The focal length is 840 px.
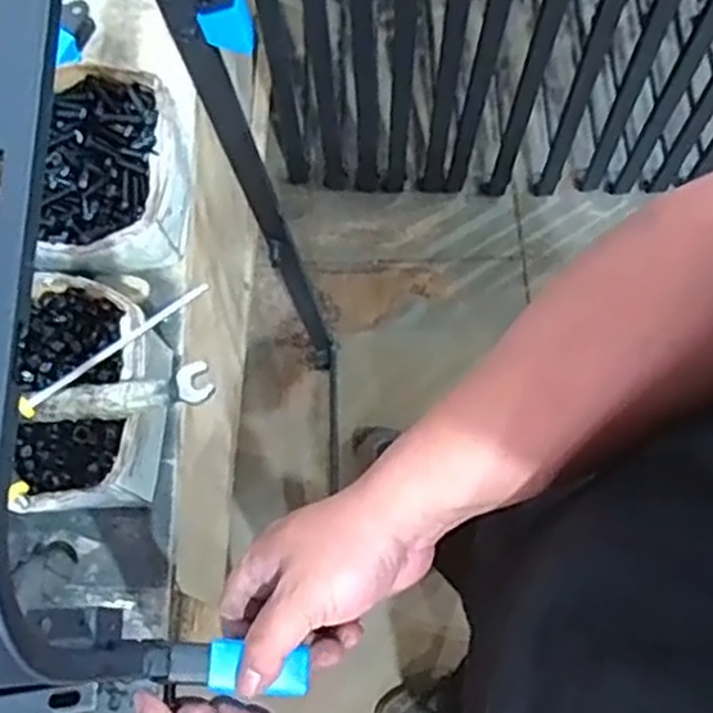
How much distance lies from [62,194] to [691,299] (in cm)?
45.8

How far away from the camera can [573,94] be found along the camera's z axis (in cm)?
160.5

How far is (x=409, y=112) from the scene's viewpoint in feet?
5.231

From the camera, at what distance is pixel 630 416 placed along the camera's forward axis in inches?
15.64

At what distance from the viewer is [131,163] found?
0.630 meters

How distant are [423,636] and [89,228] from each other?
0.904 m

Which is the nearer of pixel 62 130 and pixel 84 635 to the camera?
pixel 84 635

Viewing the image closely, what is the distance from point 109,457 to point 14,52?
290 mm

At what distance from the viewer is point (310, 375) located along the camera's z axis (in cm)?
141.3

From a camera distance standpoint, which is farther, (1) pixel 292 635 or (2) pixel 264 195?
(2) pixel 264 195

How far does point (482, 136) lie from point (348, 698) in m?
1.028

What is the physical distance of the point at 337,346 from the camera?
1392mm

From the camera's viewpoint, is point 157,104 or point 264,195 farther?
point 264,195

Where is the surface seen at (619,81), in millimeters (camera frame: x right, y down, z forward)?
(487, -513, 1613)

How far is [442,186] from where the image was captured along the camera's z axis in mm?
1555

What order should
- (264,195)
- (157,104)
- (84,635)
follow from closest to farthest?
(84,635)
(157,104)
(264,195)

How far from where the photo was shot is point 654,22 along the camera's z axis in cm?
166.1

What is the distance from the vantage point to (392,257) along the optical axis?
151.9 cm

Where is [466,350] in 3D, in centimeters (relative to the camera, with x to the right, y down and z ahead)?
(18.8, -1.1, 147.1)

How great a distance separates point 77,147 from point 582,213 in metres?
1.098

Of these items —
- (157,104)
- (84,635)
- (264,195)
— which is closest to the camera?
(84,635)

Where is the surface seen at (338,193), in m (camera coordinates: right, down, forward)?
(-0.037, -0.301, 1.553)

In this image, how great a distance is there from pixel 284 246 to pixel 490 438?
0.643m
